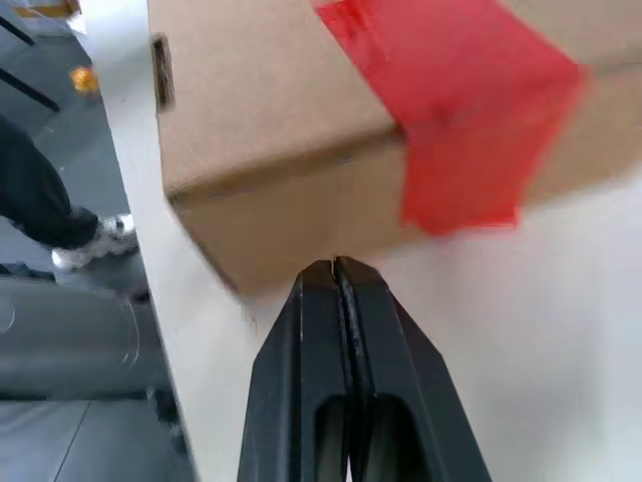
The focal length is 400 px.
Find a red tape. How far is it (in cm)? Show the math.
Position in the image: (451, 111)
Edge pixels: (397, 124), (564, 54)
Size in pixels = √((564 − 397)² + (124 − 54)²) = 181 px
Actual size ≈ 4.6 cm
Depth = focal length × actual size / size in pixels = 400 × 4.6 / 181 = 10.2 cm
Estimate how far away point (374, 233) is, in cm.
11.9
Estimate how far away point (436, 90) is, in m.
0.10
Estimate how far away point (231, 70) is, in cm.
11.1
